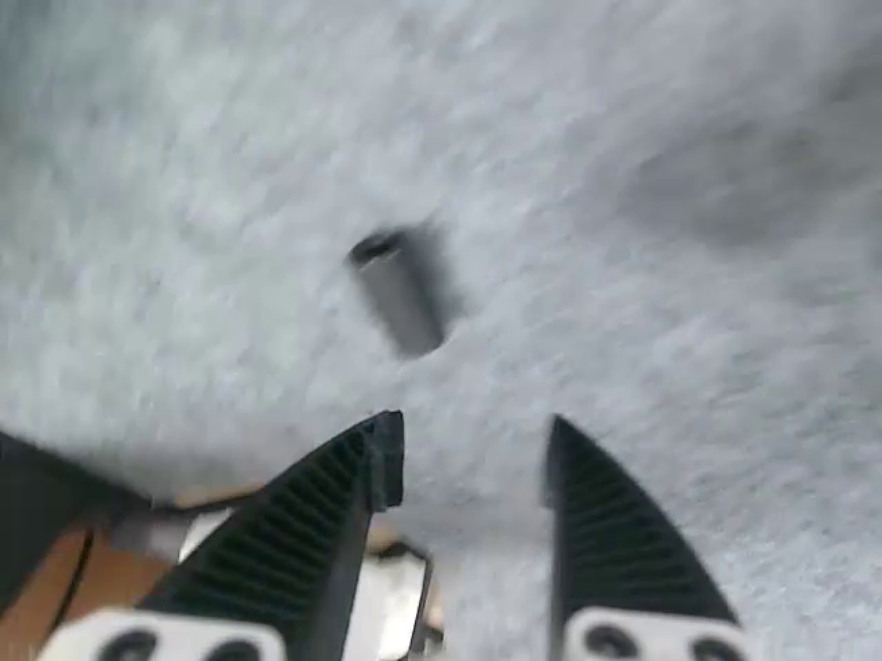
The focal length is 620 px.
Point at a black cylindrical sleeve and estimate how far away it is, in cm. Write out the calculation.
Pixel: (398, 291)
Endpoints: (371, 234), (427, 351)
Apparent size = sqrt((427 - 371)**2 + (351 - 234)**2) = 130 px
Real size ~ 3.7 cm
Depth = focal length * real size / apparent size = 620 * 3.7 / 130 = 17.6 cm
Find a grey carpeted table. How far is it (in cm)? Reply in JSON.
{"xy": [662, 126], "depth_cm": 15.4}
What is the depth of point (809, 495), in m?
0.224
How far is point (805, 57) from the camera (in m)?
0.143
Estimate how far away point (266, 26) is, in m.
0.148
